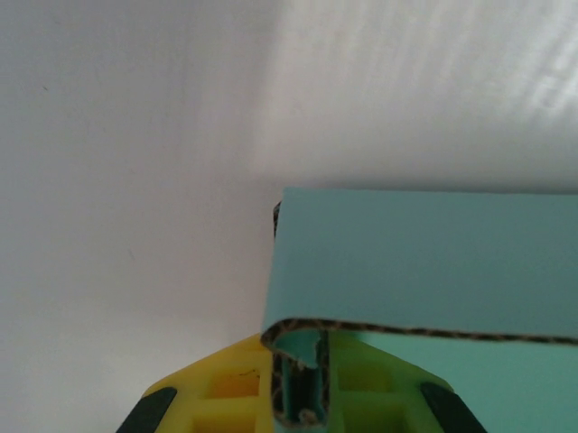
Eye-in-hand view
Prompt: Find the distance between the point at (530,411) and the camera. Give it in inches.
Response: 4.2 in.

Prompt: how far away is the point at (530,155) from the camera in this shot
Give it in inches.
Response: Roughly 2.7 in.

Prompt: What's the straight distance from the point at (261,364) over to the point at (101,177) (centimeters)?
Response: I get 6.0 cm.

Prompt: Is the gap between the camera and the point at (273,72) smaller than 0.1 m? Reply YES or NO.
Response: YES

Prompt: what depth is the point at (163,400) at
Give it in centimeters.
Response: Somewhere near 6.1 cm.

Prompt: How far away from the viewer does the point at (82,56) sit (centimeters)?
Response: Depth: 7.4 cm.

